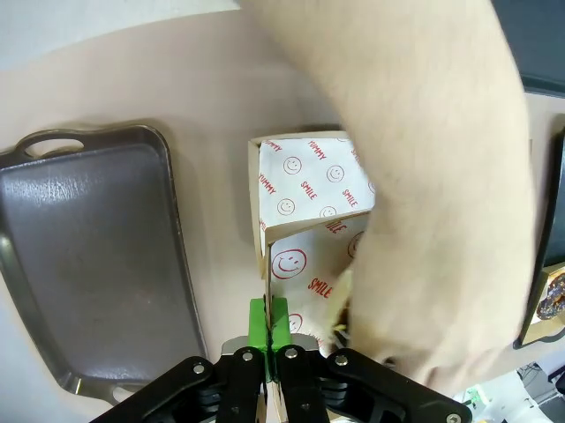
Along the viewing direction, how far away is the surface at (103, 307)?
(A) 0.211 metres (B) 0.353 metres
(B)
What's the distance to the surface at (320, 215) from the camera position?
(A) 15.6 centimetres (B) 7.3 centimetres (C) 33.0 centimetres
(C)
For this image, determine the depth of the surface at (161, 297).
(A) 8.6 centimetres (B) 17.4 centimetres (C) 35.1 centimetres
(C)
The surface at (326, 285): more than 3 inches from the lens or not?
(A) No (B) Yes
(B)
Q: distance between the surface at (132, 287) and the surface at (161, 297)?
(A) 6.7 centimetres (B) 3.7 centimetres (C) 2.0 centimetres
(B)
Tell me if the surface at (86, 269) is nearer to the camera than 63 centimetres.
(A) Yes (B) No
(A)
